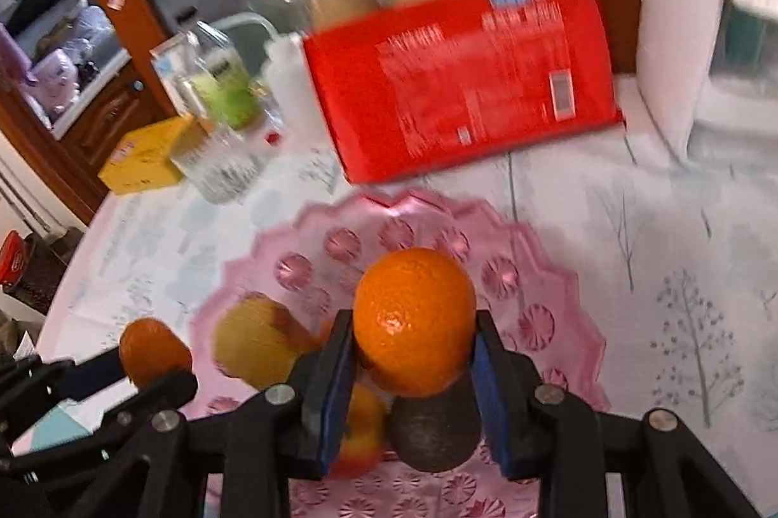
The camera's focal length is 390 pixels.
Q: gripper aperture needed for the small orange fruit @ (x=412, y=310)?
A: 1.4 inches
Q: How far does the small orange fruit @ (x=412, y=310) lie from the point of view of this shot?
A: 4.2 inches
